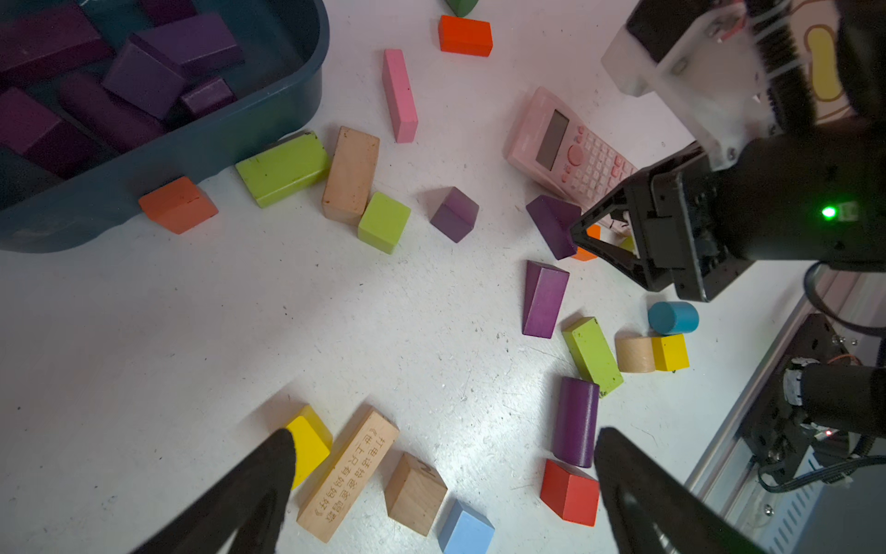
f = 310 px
the green block @ (290, 166) maximum length: 0.06 m
